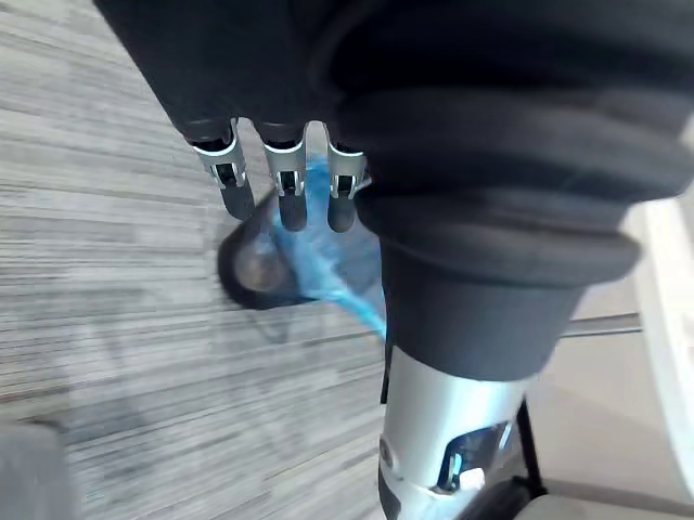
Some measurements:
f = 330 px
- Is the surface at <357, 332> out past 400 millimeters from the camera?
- Yes
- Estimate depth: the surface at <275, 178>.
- 152 millimeters
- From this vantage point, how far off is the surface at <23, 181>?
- 492 millimeters
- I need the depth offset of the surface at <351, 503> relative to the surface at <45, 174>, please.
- 249 millimeters
